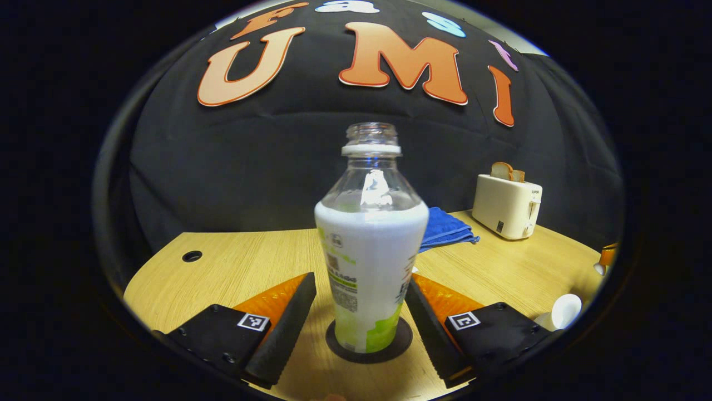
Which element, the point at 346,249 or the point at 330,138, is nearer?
the point at 346,249

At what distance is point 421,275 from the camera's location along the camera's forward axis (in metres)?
0.268

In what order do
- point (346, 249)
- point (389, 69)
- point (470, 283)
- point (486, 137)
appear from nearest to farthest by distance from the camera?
1. point (346, 249)
2. point (470, 283)
3. point (389, 69)
4. point (486, 137)

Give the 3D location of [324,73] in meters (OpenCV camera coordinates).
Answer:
(-0.081, -0.375, 0.333)

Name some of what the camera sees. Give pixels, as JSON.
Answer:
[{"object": "uncapped water bottle", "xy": [370, 262]}, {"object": "dark round coaster", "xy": [400, 342]}]

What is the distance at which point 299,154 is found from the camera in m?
0.409

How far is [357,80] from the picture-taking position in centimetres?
35.2

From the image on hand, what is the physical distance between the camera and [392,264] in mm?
84

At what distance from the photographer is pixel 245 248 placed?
0.343m

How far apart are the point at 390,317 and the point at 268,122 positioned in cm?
47.8

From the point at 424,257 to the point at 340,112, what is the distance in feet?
1.378

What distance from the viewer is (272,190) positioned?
42.7 cm

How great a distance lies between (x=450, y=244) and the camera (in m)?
0.375

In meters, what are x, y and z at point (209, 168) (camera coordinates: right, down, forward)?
(-0.406, -0.111, 0.362)

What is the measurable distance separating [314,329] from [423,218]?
0.645ft

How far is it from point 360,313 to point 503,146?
819 millimetres

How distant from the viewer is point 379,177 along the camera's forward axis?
9.0 cm

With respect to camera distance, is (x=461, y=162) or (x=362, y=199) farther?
(x=461, y=162)
